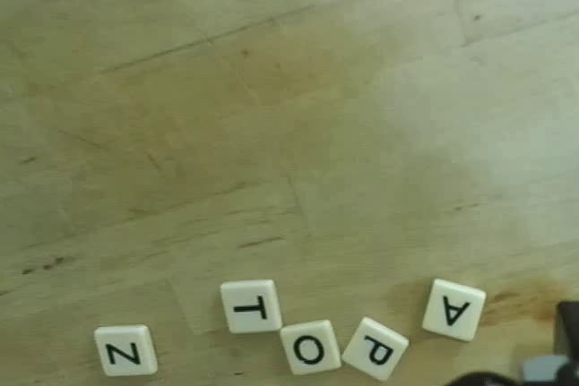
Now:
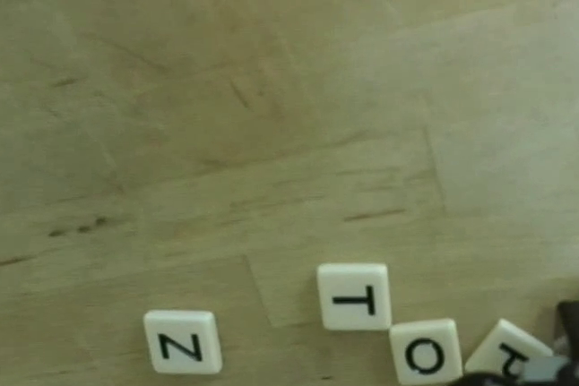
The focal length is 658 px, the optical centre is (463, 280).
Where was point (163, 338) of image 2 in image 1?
[109, 348]
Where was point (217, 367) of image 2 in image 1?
[153, 369]
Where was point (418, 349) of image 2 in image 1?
[303, 345]
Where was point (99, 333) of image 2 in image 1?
[62, 348]
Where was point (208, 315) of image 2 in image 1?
[143, 328]
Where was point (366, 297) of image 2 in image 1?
[258, 305]
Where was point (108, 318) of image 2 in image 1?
[68, 335]
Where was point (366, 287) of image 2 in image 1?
[257, 297]
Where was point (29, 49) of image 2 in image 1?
[2, 139]
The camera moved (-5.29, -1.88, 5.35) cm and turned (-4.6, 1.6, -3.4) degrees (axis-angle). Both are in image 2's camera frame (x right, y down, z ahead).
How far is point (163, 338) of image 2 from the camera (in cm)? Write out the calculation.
Match in image 1: (109, 348)
Lens distortion: small
With the camera's turn undone = (109, 348) rotated by (4.6, -1.6, 3.4) degrees = (84, 274)
Disparity in x = 84 - 163 = -79 px
Pixels from centre = 84 - 463 = -379 px
Depth = (focal length * move right - pixels from centre * move ahead) / disparity = (658 * (-5.29) - (-379) * 5.35) / (-79) = (-3480.82 - (-2027.65)) / (-79) = -1453.17 / (-79) = 18.4 cm
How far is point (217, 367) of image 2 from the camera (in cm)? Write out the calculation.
Match in image 1: (153, 369)
Lens distortion: small
With the camera's turn undone = (153, 369) rotated by (4.6, -1.6, 3.4) degrees = (129, 297)
Disparity in x = 129 - 217 = -88 px
Pixels from centre = 129 - 463 = -334 px
Depth = (focal length * move right - pixels from centre * move ahead) / disparity = (658 * (-5.29) - (-334) * 5.35) / (-88) = (-3480.82 - (-1786.9)) / (-88) = -1693.92 / (-88) = 19.2 cm
